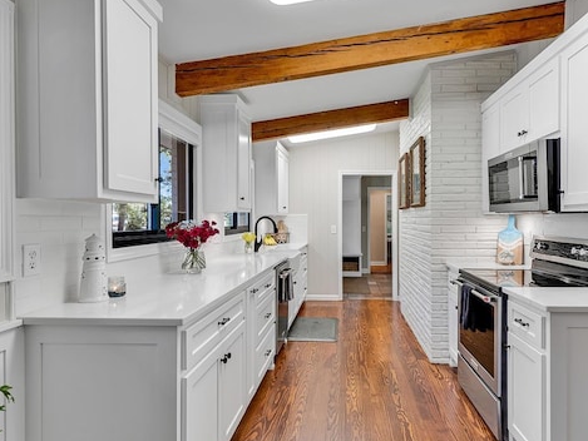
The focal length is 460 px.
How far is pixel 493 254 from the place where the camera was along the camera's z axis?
3736 millimetres

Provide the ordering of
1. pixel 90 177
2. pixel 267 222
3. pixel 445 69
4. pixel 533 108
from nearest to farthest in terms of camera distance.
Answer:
pixel 90 177 → pixel 533 108 → pixel 445 69 → pixel 267 222

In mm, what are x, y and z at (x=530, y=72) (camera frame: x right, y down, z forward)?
(1472, -923, 2740)

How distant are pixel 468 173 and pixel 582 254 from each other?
1418 millimetres

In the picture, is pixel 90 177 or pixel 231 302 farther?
pixel 231 302

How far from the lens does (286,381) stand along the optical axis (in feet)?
11.3

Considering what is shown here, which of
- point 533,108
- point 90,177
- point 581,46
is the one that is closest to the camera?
point 90,177

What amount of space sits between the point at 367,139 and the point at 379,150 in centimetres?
23

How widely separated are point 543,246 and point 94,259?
2.69m

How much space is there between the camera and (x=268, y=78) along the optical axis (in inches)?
123

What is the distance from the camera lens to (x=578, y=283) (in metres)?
2.50

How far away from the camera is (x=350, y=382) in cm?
338

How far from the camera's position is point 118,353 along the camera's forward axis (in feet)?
5.78

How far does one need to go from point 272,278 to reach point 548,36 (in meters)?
2.63

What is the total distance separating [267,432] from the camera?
8.69 feet

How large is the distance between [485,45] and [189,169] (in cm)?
237

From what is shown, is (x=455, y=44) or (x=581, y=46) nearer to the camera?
(x=581, y=46)

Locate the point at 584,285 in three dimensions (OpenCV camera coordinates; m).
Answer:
(1.63, 0.36, 2.45)

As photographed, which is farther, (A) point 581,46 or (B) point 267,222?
(B) point 267,222

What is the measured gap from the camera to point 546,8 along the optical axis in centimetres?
292

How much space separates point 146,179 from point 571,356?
2049 mm

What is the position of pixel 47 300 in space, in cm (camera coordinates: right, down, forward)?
(-100, 32, 193)

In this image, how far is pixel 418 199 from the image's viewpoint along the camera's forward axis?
4.40m
